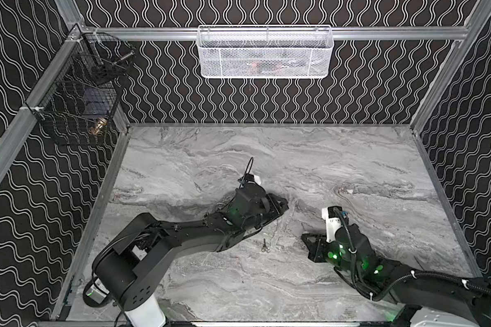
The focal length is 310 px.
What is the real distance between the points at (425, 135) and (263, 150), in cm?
66.1
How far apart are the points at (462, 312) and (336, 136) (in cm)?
77.9
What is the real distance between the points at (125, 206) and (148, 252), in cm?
53.8
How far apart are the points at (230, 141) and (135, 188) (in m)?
0.380
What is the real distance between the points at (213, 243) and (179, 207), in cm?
42.3
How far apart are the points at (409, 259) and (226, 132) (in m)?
0.752
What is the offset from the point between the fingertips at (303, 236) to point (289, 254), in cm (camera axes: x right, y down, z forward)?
-3.5, 6.3, 3.7
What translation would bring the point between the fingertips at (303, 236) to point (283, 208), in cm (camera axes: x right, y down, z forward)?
-5.6, -8.1, -2.0
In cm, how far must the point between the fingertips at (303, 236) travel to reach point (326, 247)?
10.7
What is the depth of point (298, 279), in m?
0.861
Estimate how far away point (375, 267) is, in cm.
67.3
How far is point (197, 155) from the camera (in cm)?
114.0
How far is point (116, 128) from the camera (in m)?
1.243
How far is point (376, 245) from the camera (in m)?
0.919
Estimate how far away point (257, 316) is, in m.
0.802
